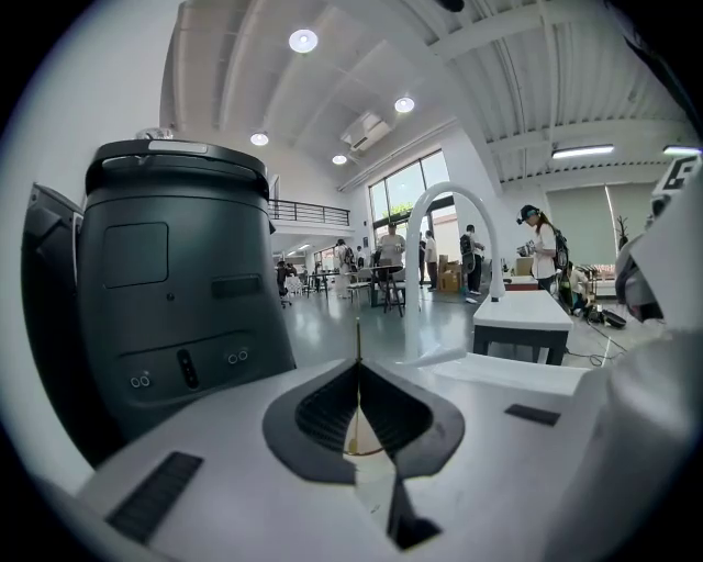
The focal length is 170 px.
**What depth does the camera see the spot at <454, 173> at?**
350.6 centimeters

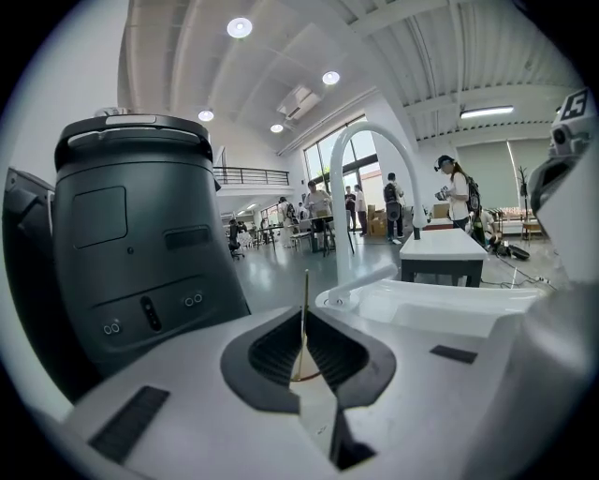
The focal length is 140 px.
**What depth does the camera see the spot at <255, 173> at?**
511.5 centimeters

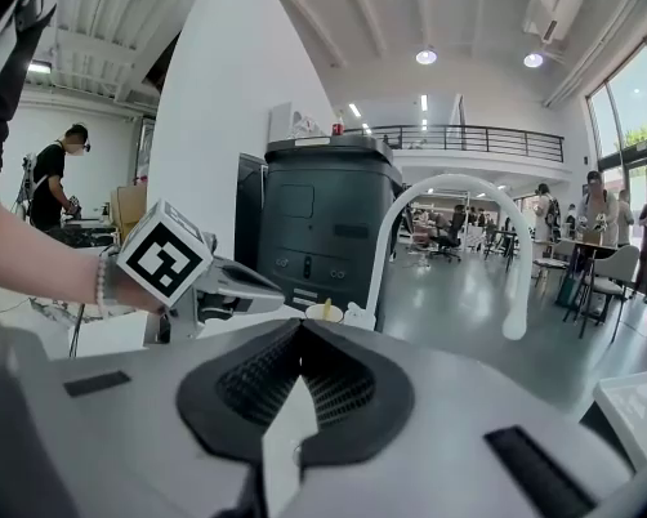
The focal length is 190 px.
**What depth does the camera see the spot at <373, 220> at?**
65.4 centimeters

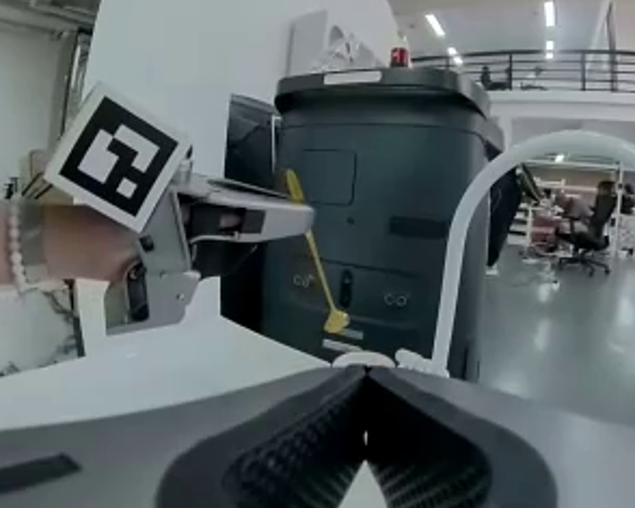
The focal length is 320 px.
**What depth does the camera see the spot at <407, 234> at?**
65.4 centimeters

